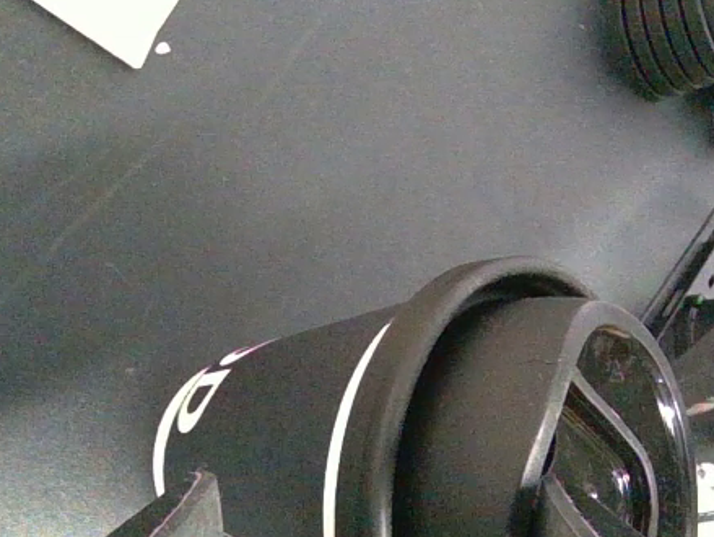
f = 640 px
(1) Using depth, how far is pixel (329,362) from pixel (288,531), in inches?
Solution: 1.2 inches
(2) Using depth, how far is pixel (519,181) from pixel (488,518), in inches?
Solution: 9.9 inches
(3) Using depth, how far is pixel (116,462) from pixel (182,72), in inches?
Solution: 4.7 inches
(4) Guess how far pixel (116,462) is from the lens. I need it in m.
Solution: 0.173 meters
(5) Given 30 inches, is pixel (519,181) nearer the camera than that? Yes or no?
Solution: yes
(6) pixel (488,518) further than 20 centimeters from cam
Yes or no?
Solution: no
